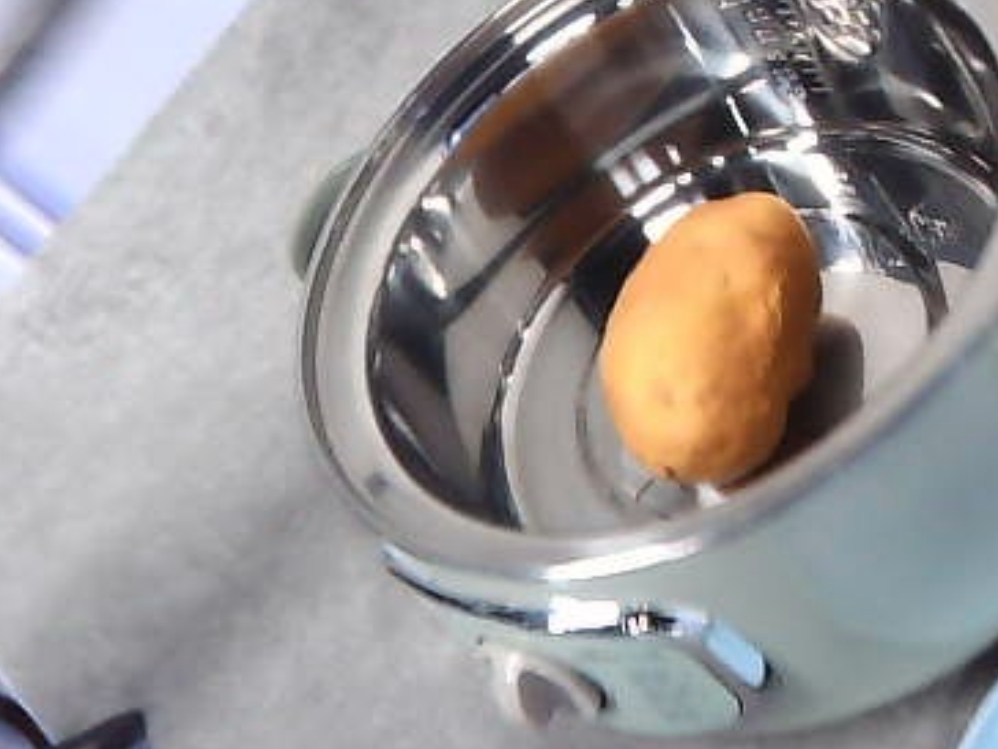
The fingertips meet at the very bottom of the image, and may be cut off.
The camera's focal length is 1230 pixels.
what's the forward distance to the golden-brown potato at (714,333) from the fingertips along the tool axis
Measured along the approach axis, the fingertips are short of the golden-brown potato at (714,333) by 23.9 cm.
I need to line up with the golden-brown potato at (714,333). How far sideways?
The lateral offset of the golden-brown potato at (714,333) from the gripper fingertips is 3.6 cm right.
